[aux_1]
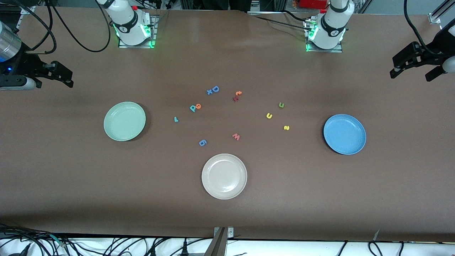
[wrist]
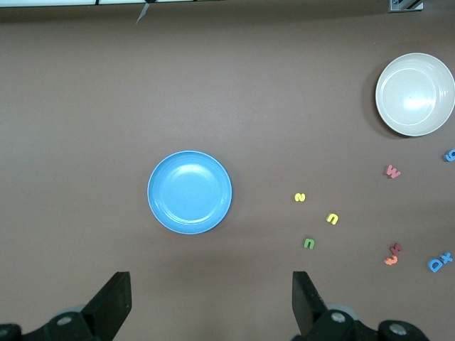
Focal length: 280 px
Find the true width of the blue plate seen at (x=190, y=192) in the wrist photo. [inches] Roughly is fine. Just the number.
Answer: 8
